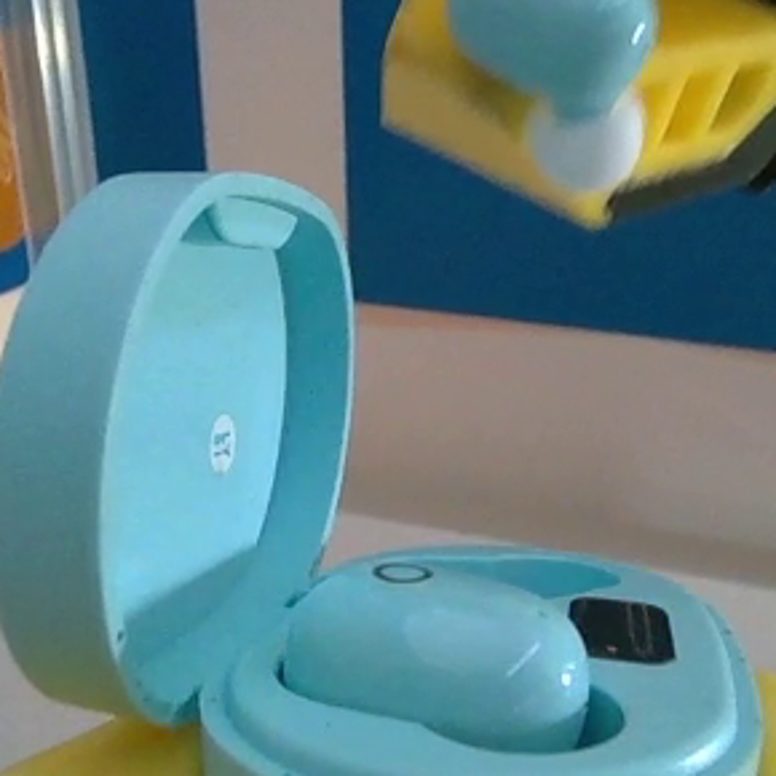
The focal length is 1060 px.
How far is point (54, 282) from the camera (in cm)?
6.3
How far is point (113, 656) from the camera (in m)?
0.065
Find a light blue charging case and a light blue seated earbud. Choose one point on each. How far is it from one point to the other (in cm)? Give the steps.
Light blue charging case: at (169, 418), depth ≈ 8.2 cm
Light blue seated earbud: at (461, 654), depth ≈ 6.7 cm
Difference across the image ≈ 2.7 cm
Depth difference = 8.2 - 6.7 = 1.5 cm
Straight-line distance = sqrt(difference across the image^2 + depth difference^2) = sqrt(2.7^2 + 1.5^2) = 3.1 cm
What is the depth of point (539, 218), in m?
0.695
